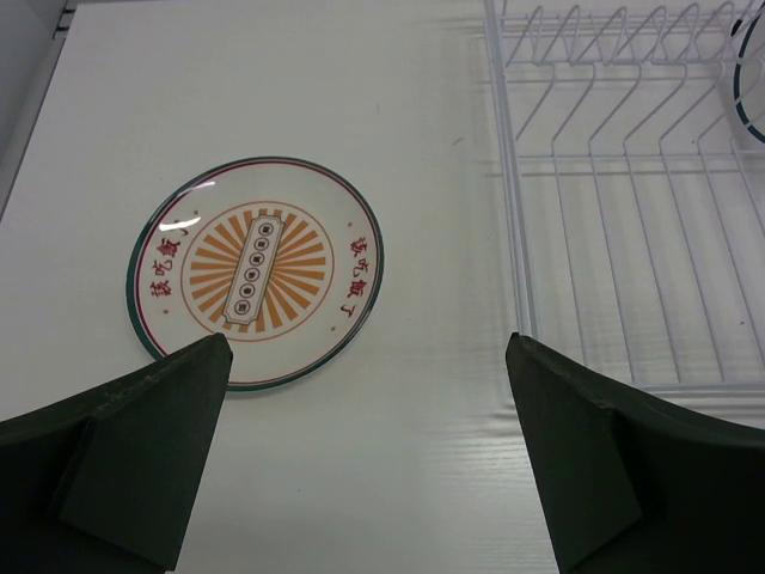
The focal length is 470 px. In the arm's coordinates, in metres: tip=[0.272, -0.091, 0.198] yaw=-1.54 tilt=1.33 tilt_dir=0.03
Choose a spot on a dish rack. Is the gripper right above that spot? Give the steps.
Dish rack: at (634, 164)
Spot straight below the gripper: (381, 439)
Error right in the image ≈ 0.225 m
Error up in the image ≈ 0.227 m
Image right, in the arm's axes = (cos(yaw), sin(yaw)) = (cos(-1.54), sin(-1.54)) = (0.031, -1.000)
Image up, in the arm's axes = (-sin(yaw), cos(yaw)) = (1.000, 0.031)
Move = error right · image right + error up · image up = 0.225 · (0.031, -1.000) + 0.227 · (1.000, 0.031) = (0.234, -0.218) m
Goal = tip + move = (0.272, -0.091) + (0.234, -0.218) = (0.506, -0.309) m
Length of the move = √(0.234² + (-0.218)²) = 0.320 m
Lined up (within 0.02 m)? 0.320 ≥ 0.02, so no
